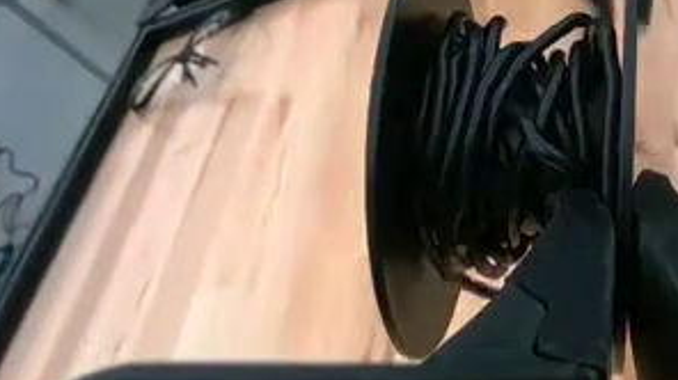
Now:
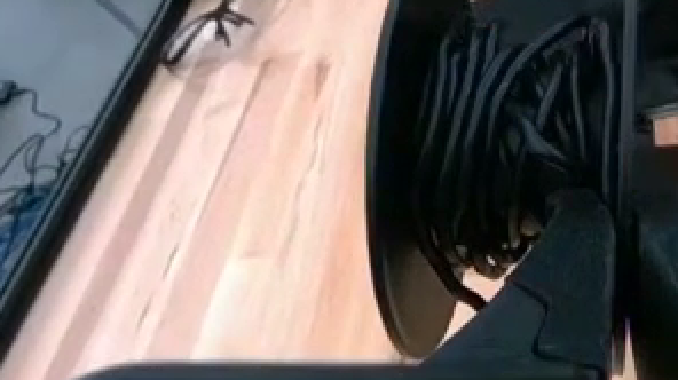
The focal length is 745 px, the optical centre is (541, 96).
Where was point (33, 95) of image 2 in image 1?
[9, 153]
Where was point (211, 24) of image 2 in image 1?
[178, 66]
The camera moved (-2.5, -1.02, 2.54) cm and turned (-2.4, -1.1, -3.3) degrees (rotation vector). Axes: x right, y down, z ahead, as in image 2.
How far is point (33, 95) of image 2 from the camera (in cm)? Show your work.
Same point in image 1: (9, 153)
Lens distortion: too large to triangulate
Depth ≈ 243.8 cm
